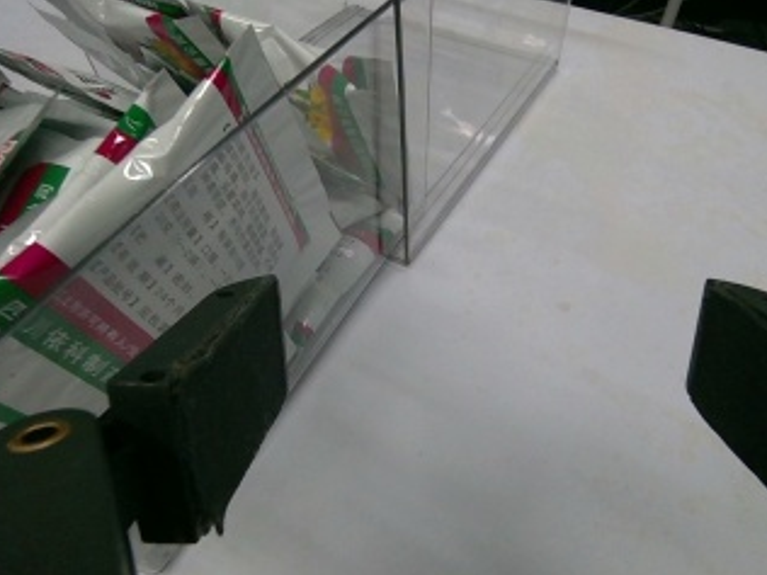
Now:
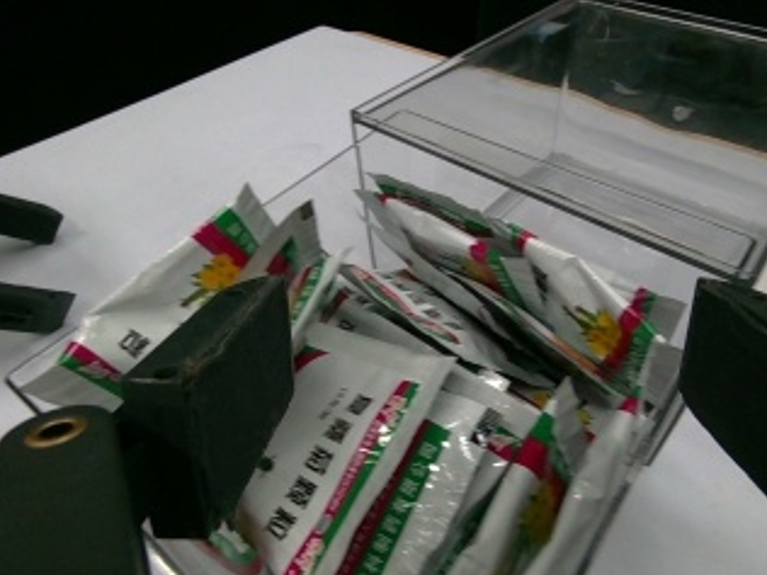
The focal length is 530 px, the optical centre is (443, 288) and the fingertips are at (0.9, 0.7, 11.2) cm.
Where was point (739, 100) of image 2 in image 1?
out of view
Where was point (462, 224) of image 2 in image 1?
[154, 7]
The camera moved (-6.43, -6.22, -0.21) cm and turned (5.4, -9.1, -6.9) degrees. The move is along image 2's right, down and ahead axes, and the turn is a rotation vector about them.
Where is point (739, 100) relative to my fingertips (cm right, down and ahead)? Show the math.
Match in image 1: out of view, so can't triangulate
Estimated depth ≈ 28.1 cm
Right of the camera ≈ 15.9 cm
Down from the camera ≈ -10.1 cm
Offset = (right, down, depth) - fingertips = (15.9, -10.1, 28.1) - (0.9, 0.7, 11.2) = (15.0, -10.8, 16.9) cm
If I closed now, would that point be between the fingertips? no
